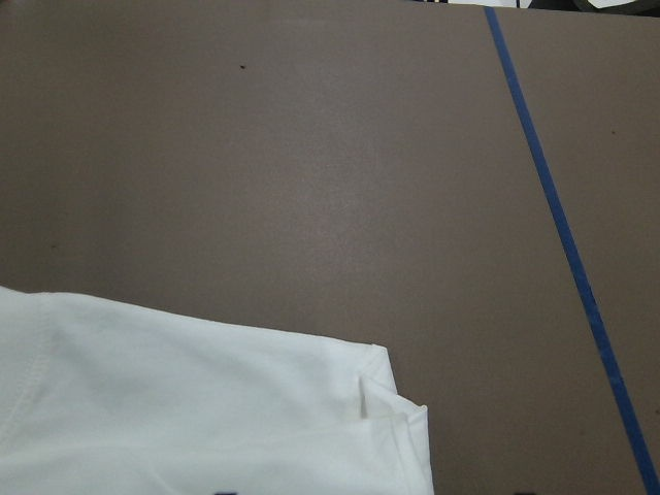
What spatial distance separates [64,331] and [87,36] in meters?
0.210

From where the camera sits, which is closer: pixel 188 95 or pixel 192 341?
pixel 192 341

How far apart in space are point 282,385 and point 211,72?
8.73 inches

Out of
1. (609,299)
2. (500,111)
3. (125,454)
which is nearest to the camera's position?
(125,454)

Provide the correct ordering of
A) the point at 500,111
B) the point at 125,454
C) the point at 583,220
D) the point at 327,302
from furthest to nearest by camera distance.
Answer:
the point at 500,111
the point at 583,220
the point at 327,302
the point at 125,454

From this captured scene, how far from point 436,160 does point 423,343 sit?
0.441 feet

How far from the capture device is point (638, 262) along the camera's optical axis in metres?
0.334

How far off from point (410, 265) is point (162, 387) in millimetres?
160

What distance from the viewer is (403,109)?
0.354 m

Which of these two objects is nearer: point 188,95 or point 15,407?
point 15,407

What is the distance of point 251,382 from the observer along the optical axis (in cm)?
25.1

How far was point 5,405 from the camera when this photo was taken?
229mm

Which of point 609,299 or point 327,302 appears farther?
point 609,299

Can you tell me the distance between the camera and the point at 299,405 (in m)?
0.248

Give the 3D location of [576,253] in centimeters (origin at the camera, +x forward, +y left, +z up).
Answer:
(32.8, -16.9, -0.5)

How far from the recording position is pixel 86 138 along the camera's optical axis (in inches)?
11.72

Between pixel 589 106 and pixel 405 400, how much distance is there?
0.293 metres

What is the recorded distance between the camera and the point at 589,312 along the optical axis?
310 mm

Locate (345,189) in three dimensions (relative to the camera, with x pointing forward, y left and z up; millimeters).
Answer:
(316, -10, 38)

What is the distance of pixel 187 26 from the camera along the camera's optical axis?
13.81 inches

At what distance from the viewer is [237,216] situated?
294mm

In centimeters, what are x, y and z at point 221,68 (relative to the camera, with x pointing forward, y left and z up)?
(34.0, 7.8, 12.7)
